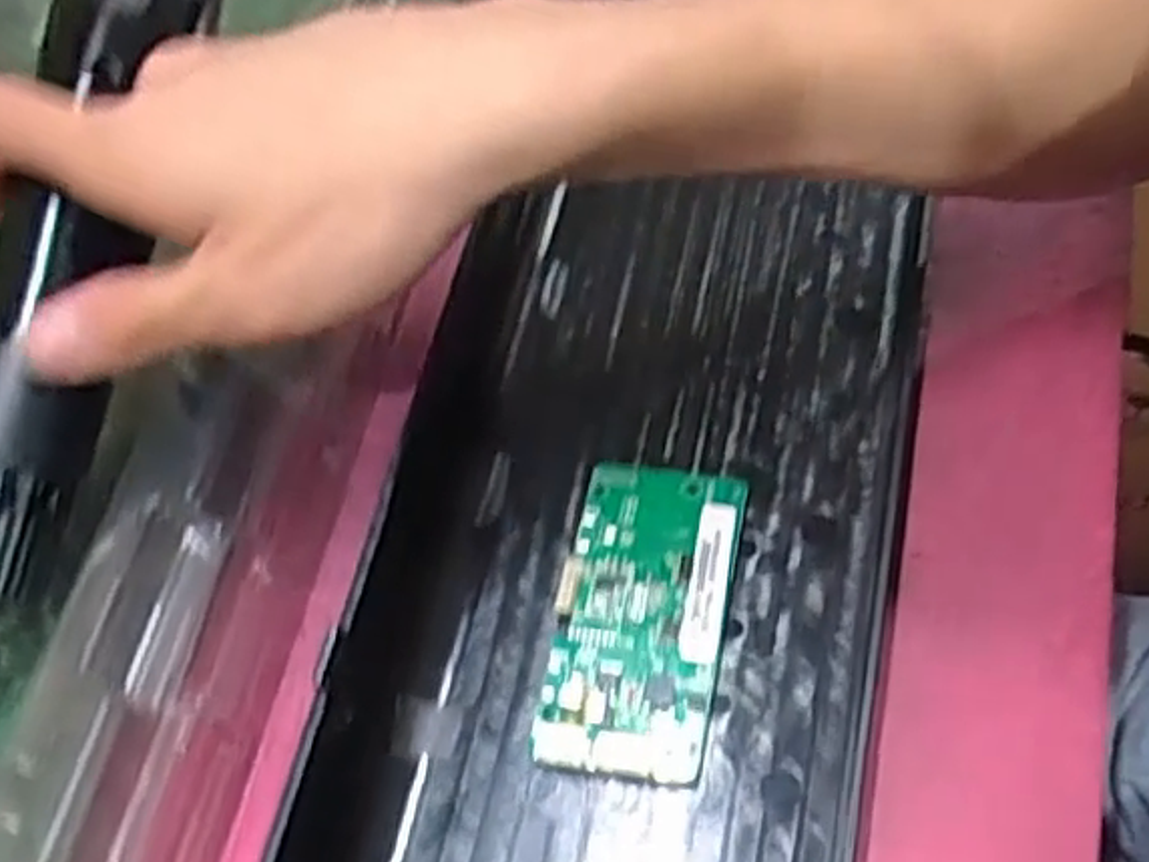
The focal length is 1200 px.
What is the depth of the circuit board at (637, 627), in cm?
34.6
